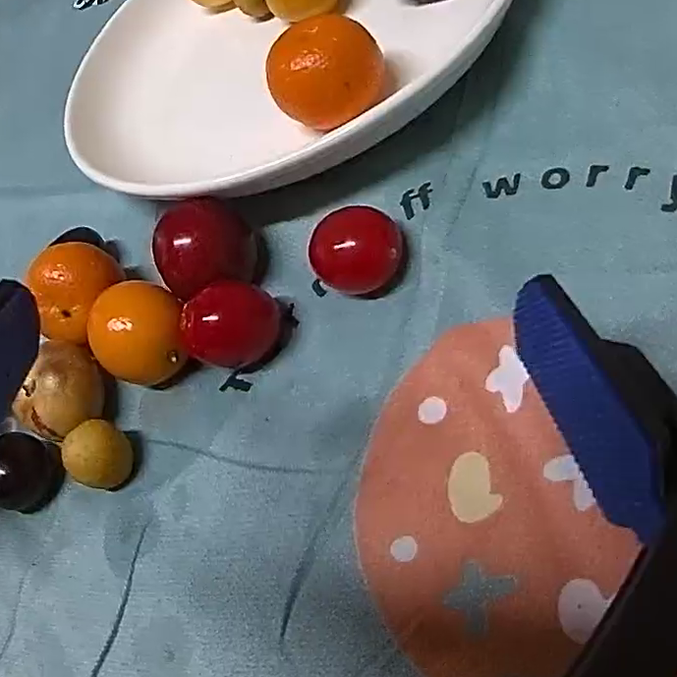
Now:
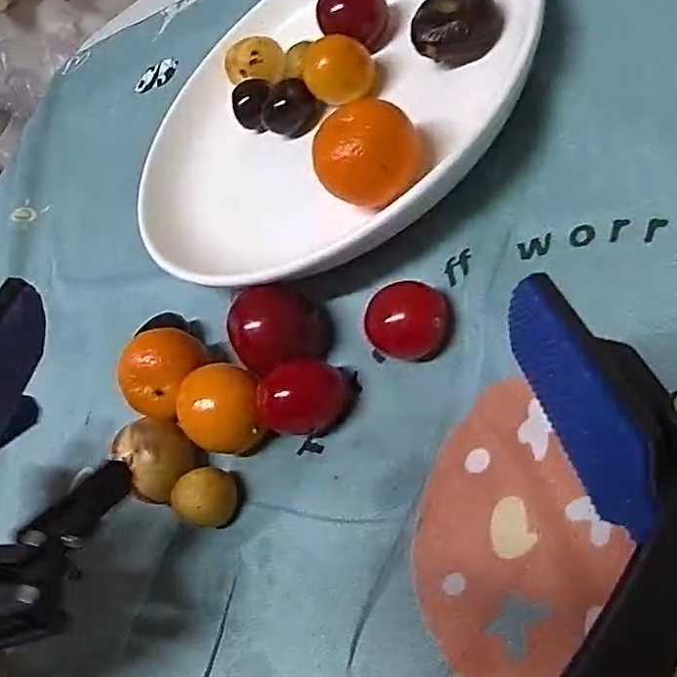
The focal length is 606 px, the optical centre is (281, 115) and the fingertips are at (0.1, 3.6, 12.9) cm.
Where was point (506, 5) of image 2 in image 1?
out of view
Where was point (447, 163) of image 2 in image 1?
[411, 91]
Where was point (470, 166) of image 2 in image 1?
[435, 97]
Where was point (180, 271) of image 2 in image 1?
[105, 179]
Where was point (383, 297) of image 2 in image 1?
[332, 222]
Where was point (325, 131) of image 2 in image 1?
[285, 41]
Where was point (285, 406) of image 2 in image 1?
[211, 333]
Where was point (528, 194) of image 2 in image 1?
[497, 131]
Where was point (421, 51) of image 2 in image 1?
out of view
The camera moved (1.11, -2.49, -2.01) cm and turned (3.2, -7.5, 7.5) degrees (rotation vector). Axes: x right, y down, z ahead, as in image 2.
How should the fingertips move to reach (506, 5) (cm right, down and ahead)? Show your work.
Same point in image 1: out of view, so can't triangulate
Depth by eye ≈ 27.8 cm
Right of the camera ≈ 11.0 cm
Down from the camera ≈ -5.4 cm
From the fingertips = (right, down, depth) - fingertips = (11.0, -5.4, 27.8) - (0.1, 3.6, 12.9) = (10.9, -9.0, 14.9) cm
Would closing now pinch that exact spot? no
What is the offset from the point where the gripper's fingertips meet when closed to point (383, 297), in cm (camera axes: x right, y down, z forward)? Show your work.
Same point in image 1: (332, 222)
Lens distortion: too large to triangulate
Depth by eye ≈ 20.6 cm
Right of the camera ≈ 3.6 cm
Down from the camera ≈ 6.5 cm
From the fingertips = (right, down, depth) - fingertips = (3.6, 6.5, 20.6) - (0.1, 3.6, 12.9) = (3.5, 2.9, 7.7) cm
Would closing now pinch that exact spot? no
